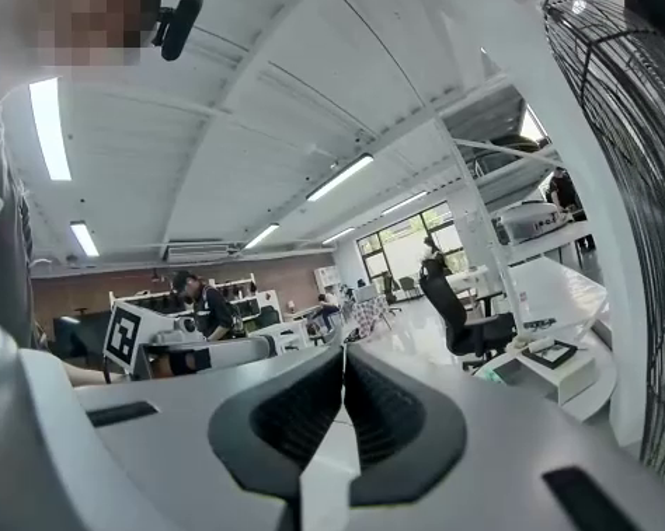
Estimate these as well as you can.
Operator: depth from camera for the point at 401,135
[1] 7.8 feet
[2] 5.4 feet
[3] 11.1 feet
[4] 15.9 feet
Robot: [1]
Operator: Which of the two, the point at 333,243 or the point at 173,227, is further from the camera?
[1] the point at 333,243
[2] the point at 173,227
Robot: [1]
Operator: So how much further back is the point at 185,168 than the point at 296,364, then?
[1] 13.0 feet
[2] 26.2 feet
[3] 52.7 feet
[4] 6.4 feet
Robot: [4]
Operator: Is the separation between the point at 330,255 and the camera under 50 feet?
[1] Yes
[2] No
Robot: [1]
Operator: Quick one: depth of the point at 532,149?
[1] 2.5 feet
[2] 1.2 feet
Robot: [1]
